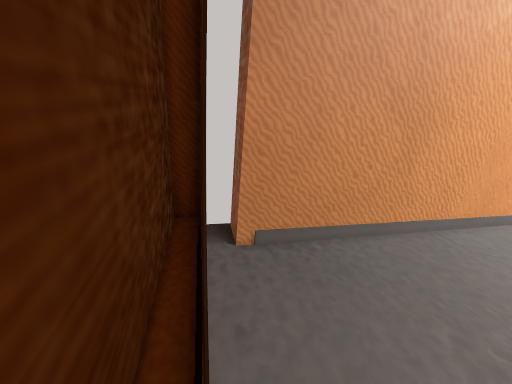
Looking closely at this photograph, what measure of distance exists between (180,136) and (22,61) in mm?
960

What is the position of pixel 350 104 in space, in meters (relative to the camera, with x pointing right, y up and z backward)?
(0.448, 0.414, -0.940)

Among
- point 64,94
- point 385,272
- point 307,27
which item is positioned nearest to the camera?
point 64,94

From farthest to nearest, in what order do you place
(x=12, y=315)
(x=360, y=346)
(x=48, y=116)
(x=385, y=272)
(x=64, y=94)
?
(x=385, y=272) → (x=360, y=346) → (x=64, y=94) → (x=48, y=116) → (x=12, y=315)

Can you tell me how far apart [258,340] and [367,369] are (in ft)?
1.08

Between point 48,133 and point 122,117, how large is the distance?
9.74 inches

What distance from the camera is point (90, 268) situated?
0.32 meters

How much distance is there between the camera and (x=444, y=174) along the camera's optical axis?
1.28 meters

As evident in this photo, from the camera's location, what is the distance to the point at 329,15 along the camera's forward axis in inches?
30.74

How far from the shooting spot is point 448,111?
1.10m

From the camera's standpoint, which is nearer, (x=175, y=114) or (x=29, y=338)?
(x=29, y=338)

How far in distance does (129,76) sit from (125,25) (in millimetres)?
109

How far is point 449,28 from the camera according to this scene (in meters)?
0.92

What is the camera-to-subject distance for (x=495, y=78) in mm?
1097

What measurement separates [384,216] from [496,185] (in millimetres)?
977

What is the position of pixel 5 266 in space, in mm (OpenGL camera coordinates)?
(-225, -67, -178)

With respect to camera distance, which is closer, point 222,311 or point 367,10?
point 222,311

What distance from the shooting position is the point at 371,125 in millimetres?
1011

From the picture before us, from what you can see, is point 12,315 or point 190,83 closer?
point 12,315

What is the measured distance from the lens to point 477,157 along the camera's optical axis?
1297mm

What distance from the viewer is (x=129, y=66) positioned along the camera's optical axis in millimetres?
493

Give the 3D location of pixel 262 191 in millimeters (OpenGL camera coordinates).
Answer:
(33, 2, -994)

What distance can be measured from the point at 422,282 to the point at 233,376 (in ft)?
3.12
